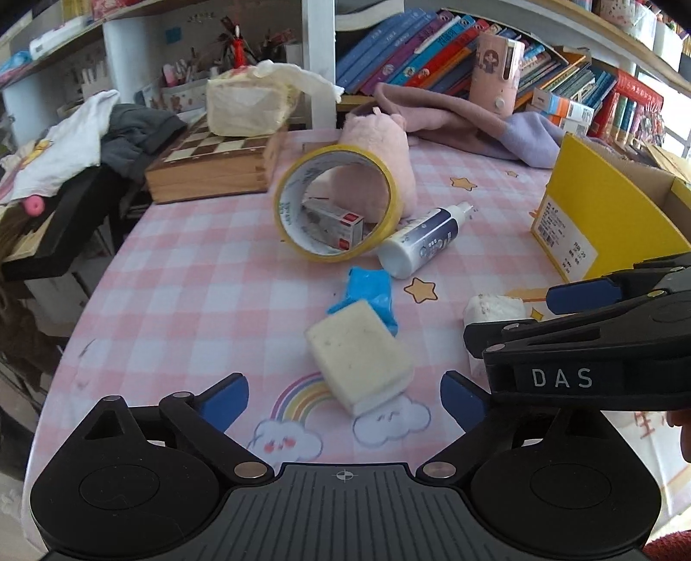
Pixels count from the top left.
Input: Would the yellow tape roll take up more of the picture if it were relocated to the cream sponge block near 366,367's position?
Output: yes
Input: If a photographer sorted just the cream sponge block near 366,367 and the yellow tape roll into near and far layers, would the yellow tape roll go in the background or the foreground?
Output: the background
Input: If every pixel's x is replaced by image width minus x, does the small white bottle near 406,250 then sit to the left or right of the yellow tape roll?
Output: left
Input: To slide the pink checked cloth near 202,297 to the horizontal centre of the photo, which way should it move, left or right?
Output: right
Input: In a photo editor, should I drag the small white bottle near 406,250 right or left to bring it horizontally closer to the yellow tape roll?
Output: left
